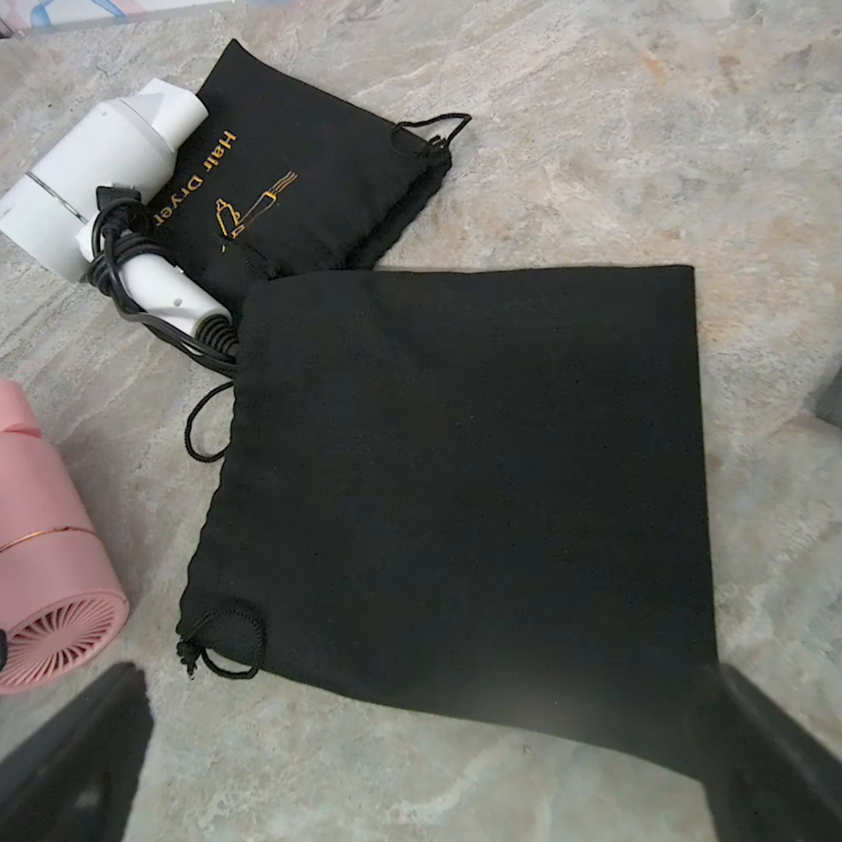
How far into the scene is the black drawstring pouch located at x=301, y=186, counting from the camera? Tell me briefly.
About 43.1cm.

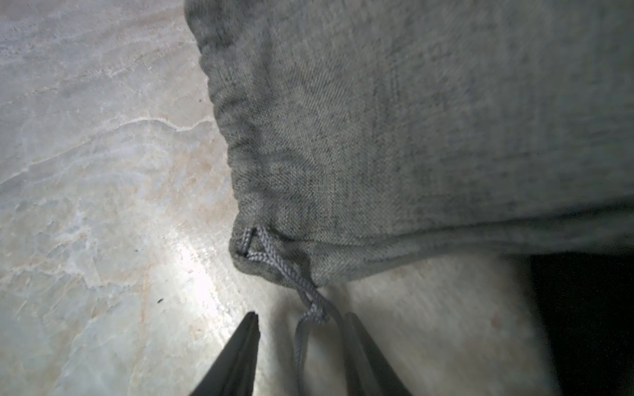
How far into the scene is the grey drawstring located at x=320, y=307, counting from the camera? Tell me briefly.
About 9.4cm.

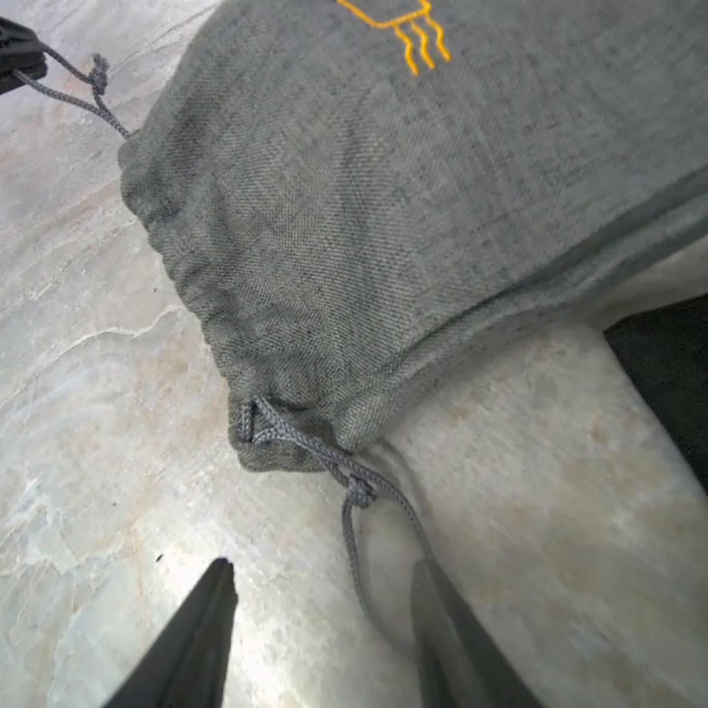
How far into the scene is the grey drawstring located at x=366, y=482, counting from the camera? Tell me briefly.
About 13.6cm.

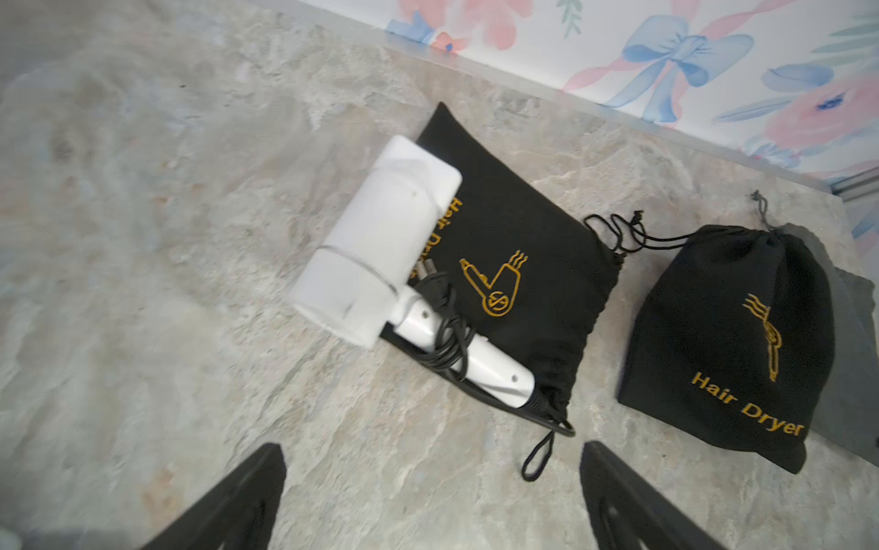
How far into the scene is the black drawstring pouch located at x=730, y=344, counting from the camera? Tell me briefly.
About 28.5cm.

